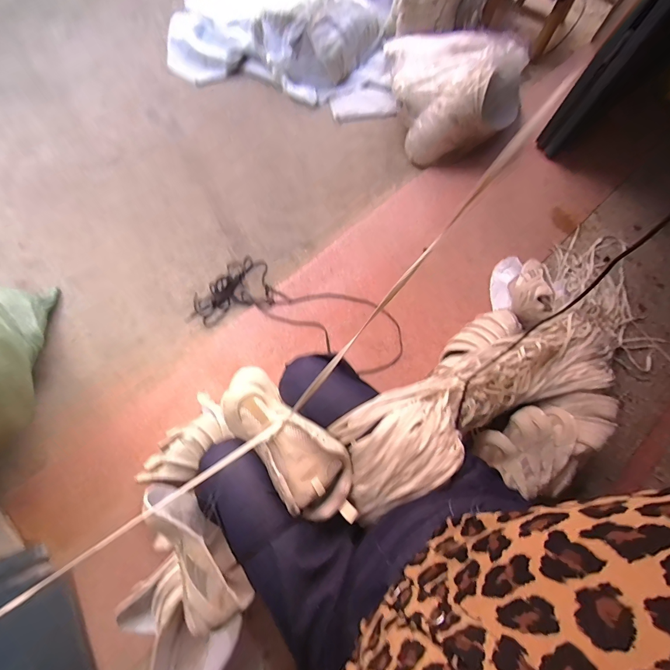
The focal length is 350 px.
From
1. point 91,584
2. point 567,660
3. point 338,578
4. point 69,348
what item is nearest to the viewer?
point 567,660

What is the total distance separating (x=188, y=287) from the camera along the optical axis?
1.042 m

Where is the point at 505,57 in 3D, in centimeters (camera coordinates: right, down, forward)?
(51.3, -83.8, 104.2)

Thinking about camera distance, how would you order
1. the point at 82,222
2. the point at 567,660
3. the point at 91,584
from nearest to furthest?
the point at 567,660 → the point at 91,584 → the point at 82,222

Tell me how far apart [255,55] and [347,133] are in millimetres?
529

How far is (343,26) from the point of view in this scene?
1.289 metres

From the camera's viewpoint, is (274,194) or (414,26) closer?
(274,194)

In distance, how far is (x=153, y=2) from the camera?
1.508 metres

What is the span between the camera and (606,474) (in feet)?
3.045

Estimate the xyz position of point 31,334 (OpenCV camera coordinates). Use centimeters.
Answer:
(-78.7, -0.1, 89.5)

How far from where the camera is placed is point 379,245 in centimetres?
112.1

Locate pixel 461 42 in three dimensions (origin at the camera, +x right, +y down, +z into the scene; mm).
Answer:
(427, -989, 1167)

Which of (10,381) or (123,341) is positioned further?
(123,341)

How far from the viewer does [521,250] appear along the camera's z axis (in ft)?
3.911

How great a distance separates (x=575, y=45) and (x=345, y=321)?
1825 mm

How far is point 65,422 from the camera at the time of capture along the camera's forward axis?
0.906 m

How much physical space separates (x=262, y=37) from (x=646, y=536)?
5.627 ft

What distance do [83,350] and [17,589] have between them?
1.791ft

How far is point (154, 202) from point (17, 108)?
75.5 centimetres

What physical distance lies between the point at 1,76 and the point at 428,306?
1.881m

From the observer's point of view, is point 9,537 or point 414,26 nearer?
point 9,537

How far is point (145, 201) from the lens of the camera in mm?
1127

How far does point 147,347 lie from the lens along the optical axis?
97.2 cm
